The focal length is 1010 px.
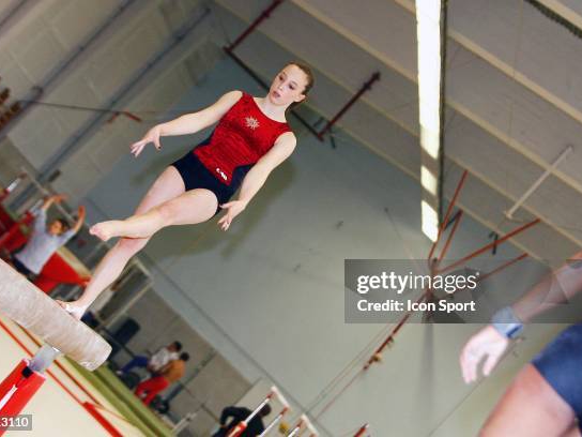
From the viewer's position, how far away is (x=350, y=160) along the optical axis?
53.1 ft

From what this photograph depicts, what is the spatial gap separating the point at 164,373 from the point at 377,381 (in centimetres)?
317

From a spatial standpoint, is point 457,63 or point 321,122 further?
point 321,122

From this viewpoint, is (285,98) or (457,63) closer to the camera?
(285,98)

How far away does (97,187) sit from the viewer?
16.2 metres

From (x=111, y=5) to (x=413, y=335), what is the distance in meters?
6.48

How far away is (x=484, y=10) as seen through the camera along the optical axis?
10.3 meters

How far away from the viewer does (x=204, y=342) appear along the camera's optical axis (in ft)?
50.6

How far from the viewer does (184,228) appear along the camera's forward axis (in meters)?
16.0

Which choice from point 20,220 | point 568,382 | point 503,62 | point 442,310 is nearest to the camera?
point 568,382

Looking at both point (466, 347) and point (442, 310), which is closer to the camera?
point (466, 347)

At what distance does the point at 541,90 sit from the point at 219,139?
4581 mm

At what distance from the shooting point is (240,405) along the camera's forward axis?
15051mm

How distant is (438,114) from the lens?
1121 centimetres

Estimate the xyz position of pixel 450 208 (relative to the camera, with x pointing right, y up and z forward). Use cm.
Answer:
(207, 13, 1310)

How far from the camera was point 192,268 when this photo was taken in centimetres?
1592

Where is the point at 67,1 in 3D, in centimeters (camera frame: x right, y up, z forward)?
(-291, 283, 1316)

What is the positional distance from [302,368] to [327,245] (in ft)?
6.44

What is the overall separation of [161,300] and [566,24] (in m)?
8.03

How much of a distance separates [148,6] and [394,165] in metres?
4.61

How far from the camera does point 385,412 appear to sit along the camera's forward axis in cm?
1474

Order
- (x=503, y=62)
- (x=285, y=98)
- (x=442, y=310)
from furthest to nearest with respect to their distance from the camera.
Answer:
(x=442, y=310)
(x=503, y=62)
(x=285, y=98)

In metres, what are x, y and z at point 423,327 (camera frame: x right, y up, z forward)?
(1.97, -1.62, 15.11)
